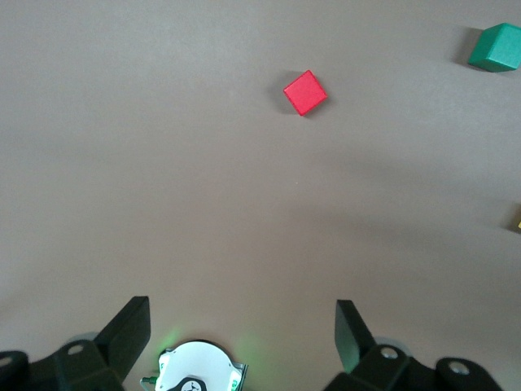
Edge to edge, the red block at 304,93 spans five centimetres.
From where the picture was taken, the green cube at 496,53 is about forty-five centimetres away.
